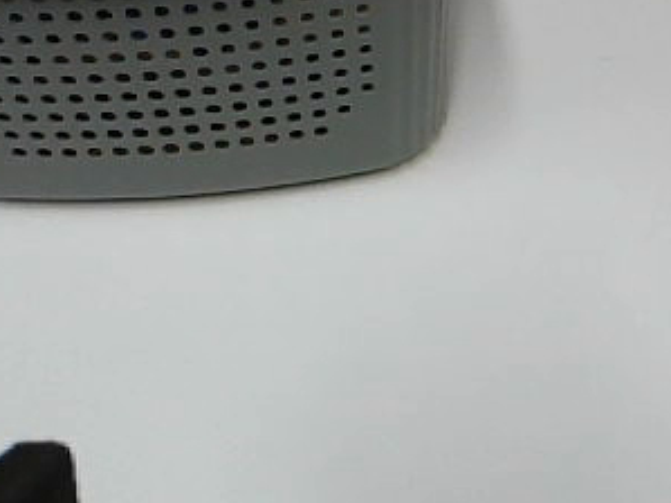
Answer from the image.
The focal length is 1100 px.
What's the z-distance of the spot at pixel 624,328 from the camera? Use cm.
42.8
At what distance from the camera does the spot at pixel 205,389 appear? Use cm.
42.7
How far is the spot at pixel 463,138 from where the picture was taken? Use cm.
50.0
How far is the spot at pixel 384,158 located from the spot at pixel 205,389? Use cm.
12.6
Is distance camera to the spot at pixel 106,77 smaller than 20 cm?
nope
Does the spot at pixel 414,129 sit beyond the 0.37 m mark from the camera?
yep
